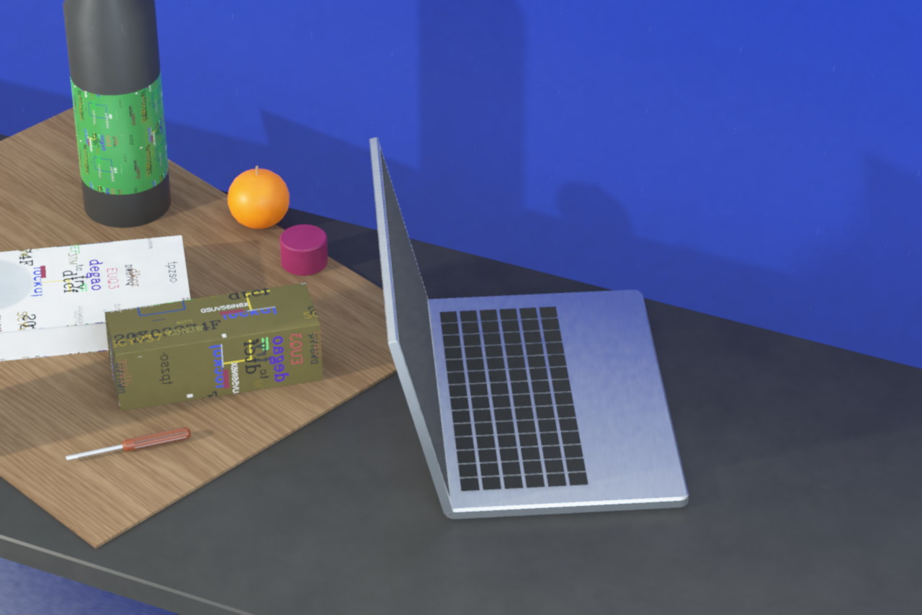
Measure how far the cylinder at (303,250) and the screwdriver at (142,442) are from each other.
a: 0.30 metres
b: 0.69 metres
c: 0.45 metres
a
Measure how far the laptop at (527,391) and the box at (214,346) are from each other.
a: 0.18 metres
b: 0.29 metres
c: 0.12 metres
d: 0.45 metres
b
Measure how far point (398,449) and point (289,294) are from each other.
a: 0.34 metres
b: 0.10 metres
c: 0.62 metres
d: 0.19 metres
d
